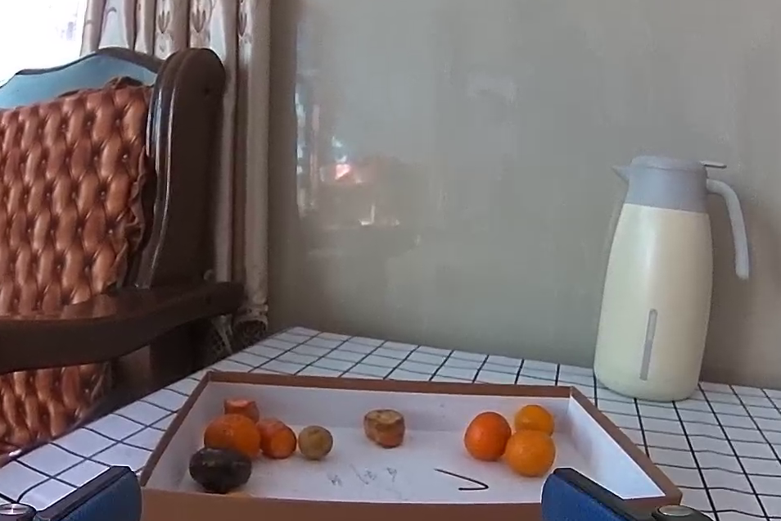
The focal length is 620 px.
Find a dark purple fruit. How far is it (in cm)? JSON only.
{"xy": [218, 470], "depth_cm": 40.5}
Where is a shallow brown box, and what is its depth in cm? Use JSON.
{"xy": [446, 508], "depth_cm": 33.1}
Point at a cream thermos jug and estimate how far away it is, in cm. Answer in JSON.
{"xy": [660, 264], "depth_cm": 61.1}
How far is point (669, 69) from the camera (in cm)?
68.1
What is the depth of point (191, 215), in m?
0.833
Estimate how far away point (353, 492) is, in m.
0.432
